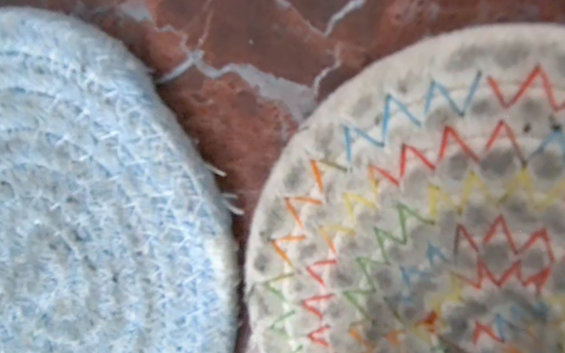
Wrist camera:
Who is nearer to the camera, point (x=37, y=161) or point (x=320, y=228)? point (x=320, y=228)
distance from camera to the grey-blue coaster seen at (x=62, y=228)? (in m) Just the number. 0.128
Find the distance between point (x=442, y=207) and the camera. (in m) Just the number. 0.081
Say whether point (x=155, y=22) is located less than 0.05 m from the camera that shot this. Nope.
